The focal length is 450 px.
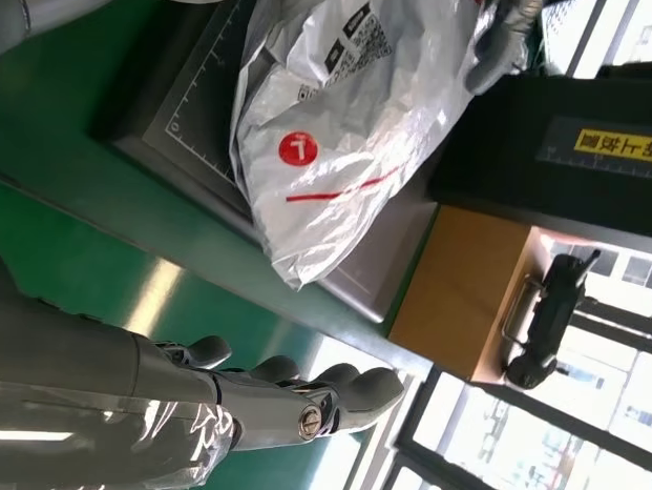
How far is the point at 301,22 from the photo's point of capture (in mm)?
221

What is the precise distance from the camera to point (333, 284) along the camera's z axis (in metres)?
0.43

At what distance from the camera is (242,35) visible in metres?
0.22

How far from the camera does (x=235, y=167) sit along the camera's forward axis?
232 mm

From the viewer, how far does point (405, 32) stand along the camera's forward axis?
0.816 feet

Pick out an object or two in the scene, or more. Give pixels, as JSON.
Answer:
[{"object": "package", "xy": [341, 111]}]
